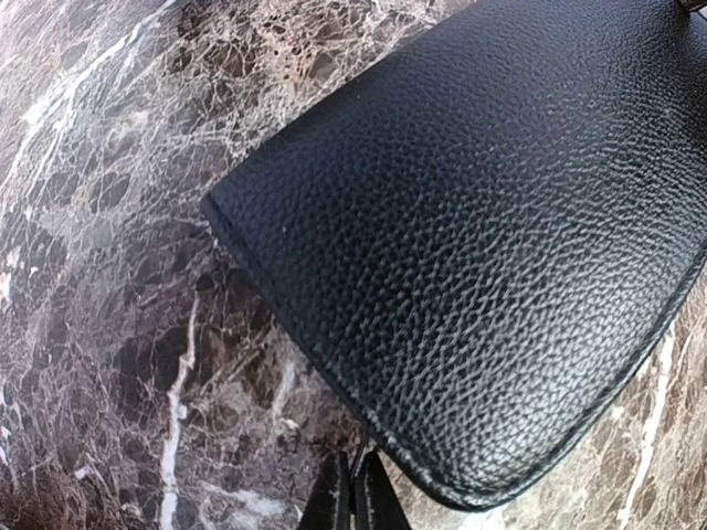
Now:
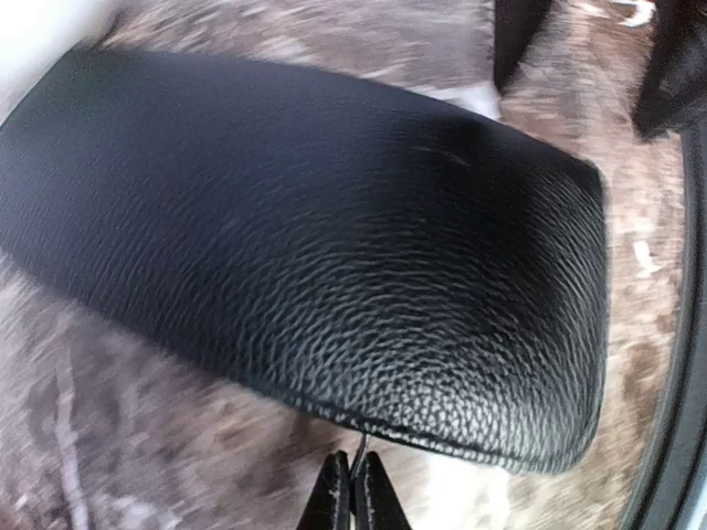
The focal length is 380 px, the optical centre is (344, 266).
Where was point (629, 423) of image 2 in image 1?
out of view
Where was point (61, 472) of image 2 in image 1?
[154, 450]
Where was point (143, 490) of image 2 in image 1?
[276, 485]
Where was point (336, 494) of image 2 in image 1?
on the gripper
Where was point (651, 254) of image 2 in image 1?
out of view
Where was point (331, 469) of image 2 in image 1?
on the gripper
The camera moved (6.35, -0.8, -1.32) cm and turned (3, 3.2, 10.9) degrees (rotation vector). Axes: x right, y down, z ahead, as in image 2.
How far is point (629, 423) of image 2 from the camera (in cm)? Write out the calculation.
In image 1: out of view, so can't triangulate
Estimated depth ≈ 11.4 cm
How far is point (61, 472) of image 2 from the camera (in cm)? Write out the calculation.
In image 1: (154, 450)
Lens distortion: too large to triangulate
Estimated depth ≈ 11.3 cm
